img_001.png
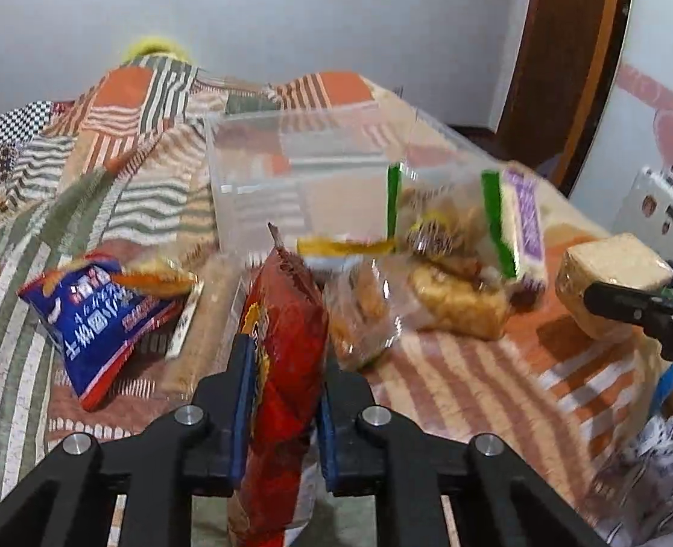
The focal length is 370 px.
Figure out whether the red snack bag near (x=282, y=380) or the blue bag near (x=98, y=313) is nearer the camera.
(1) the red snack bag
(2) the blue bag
1

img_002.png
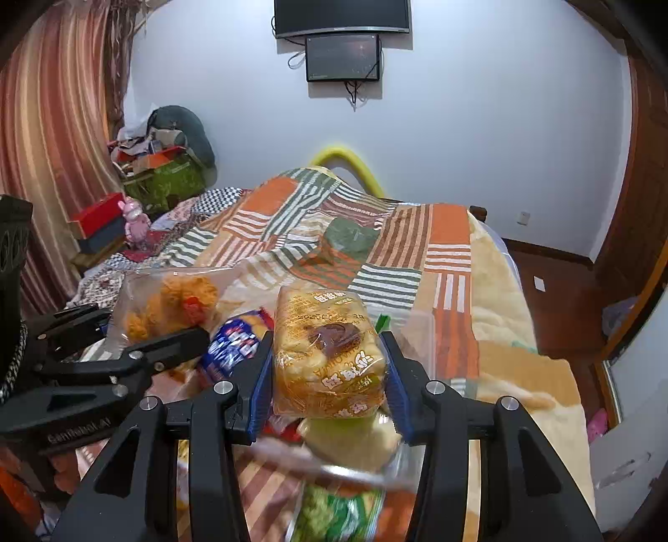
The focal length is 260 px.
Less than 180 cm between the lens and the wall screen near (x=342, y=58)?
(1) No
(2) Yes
2

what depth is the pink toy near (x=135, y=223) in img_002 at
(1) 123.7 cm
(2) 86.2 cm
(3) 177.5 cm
2

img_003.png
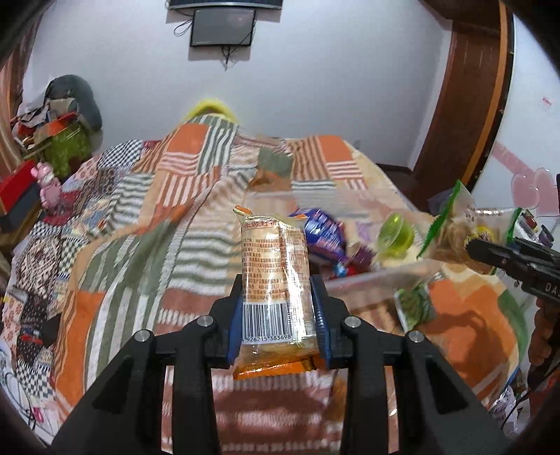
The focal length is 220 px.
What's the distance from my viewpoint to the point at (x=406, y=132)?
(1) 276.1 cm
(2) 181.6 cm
2

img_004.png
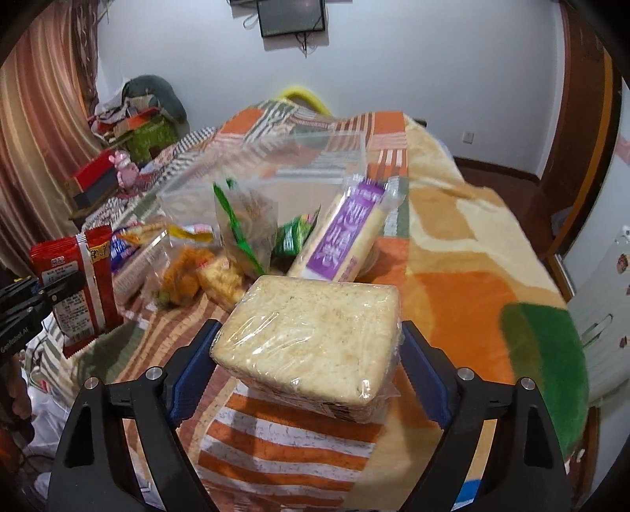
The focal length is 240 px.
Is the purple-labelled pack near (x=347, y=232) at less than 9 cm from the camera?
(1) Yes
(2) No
2

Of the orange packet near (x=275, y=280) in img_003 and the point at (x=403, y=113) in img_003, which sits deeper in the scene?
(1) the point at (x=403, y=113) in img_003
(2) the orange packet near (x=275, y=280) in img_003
1

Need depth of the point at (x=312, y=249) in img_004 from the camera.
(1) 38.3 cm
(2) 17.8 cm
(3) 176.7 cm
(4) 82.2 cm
2

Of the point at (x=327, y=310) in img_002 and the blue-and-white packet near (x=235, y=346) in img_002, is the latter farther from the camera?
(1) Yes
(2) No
1

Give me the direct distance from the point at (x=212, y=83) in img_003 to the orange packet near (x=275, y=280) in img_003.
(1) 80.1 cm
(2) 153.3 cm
2

